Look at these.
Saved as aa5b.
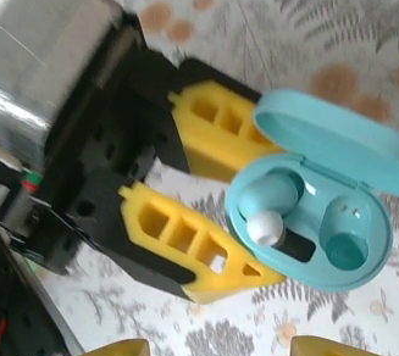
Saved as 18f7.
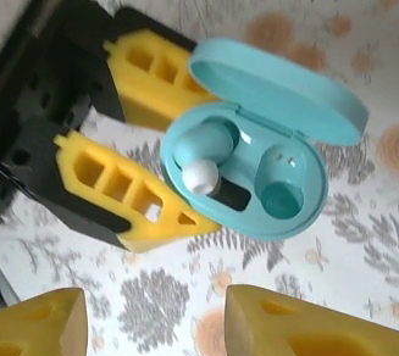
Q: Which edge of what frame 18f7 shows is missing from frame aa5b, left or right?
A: Right.
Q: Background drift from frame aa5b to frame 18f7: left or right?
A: Left.
